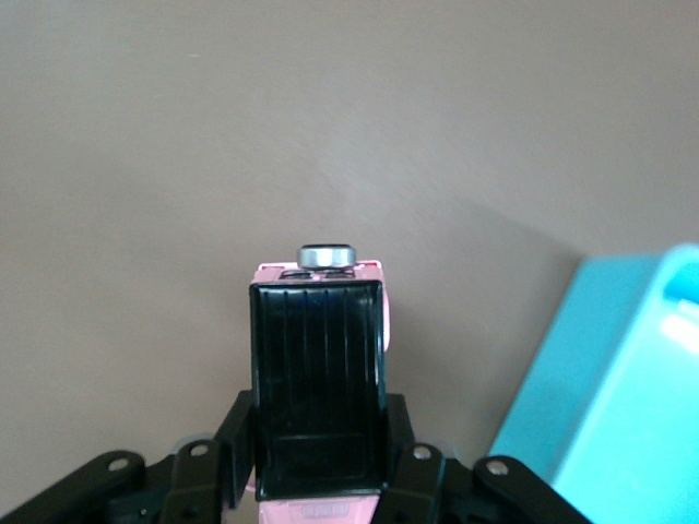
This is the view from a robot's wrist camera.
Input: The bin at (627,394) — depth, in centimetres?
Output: Approx. 33 centimetres
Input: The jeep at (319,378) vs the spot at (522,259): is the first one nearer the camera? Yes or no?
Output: Yes
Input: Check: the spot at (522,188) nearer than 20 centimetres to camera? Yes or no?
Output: No
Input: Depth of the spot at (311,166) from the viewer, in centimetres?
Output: Approx. 32 centimetres
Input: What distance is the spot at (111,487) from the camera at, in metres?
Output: Approx. 0.10 metres
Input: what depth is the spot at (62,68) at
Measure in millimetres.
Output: Approx. 322 millimetres
